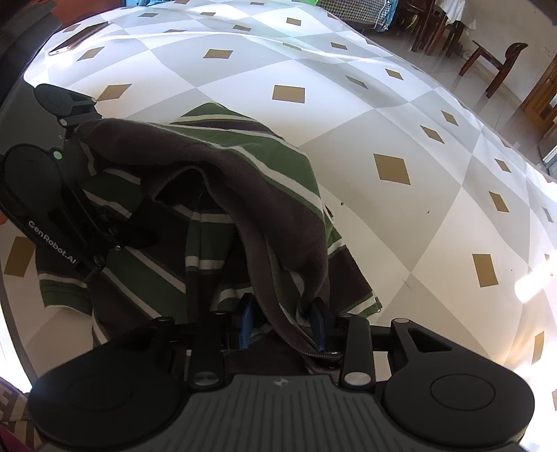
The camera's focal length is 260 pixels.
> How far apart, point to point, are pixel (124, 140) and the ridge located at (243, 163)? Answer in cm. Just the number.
8.4
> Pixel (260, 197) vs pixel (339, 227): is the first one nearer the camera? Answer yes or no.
Yes
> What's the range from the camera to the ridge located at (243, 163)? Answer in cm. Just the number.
10.6
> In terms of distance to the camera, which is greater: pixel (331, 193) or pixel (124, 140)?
pixel (331, 193)
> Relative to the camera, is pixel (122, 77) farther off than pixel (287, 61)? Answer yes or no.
No
